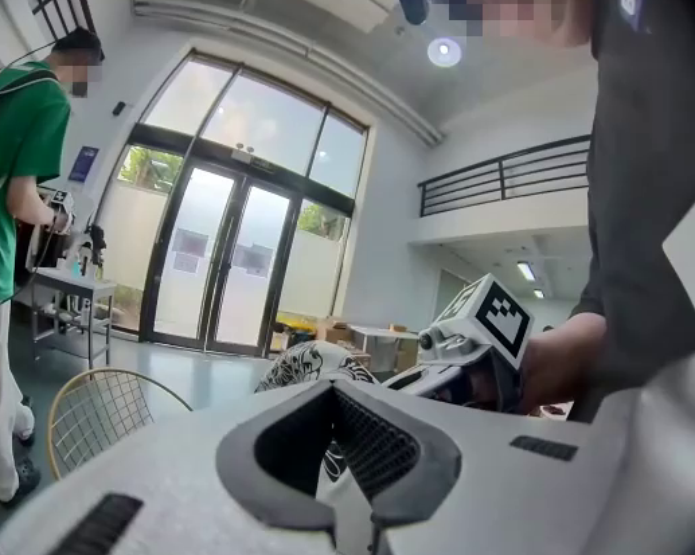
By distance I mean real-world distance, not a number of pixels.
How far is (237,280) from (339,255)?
5.129 feet

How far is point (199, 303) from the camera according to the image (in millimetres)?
2135

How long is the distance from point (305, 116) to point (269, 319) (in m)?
3.287

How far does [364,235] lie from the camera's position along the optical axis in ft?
10.175

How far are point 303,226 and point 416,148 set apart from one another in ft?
9.521

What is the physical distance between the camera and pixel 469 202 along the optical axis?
2.910 metres

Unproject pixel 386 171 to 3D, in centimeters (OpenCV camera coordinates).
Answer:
(69.7, -184.3, 330.2)

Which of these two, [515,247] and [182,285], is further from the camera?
[515,247]

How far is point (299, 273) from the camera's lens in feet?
9.378

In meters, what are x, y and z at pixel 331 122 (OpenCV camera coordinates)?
(-0.233, -2.696, 3.043)

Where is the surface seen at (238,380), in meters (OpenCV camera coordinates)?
(-1.106, 1.073, 1.773)

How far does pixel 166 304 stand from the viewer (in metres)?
1.910

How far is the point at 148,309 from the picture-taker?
1.769 meters

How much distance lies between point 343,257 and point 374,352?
153.5cm

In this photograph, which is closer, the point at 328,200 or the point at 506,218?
the point at 506,218

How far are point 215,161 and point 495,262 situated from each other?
17.384 feet

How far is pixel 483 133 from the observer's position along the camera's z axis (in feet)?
9.095

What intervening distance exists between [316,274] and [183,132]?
280.6 cm

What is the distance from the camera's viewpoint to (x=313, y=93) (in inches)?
109.33

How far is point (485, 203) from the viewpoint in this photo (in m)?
2.571
